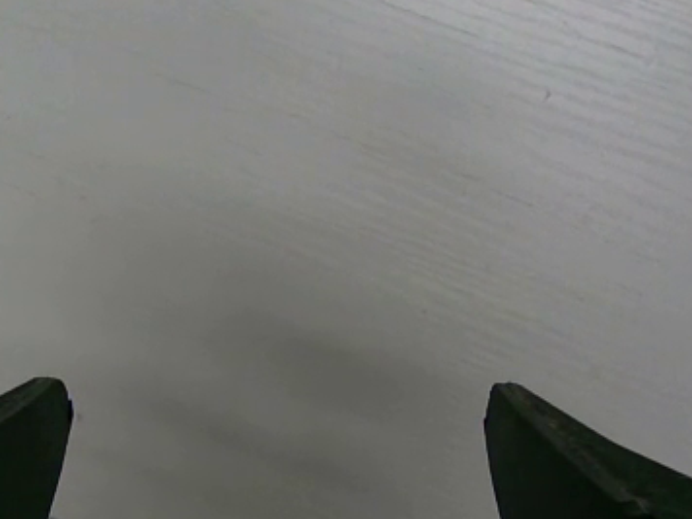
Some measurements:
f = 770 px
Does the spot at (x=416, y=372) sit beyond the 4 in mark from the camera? yes
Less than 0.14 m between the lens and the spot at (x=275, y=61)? no
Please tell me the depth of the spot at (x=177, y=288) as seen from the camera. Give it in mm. 266
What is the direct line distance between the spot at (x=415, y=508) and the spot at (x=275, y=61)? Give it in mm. 163
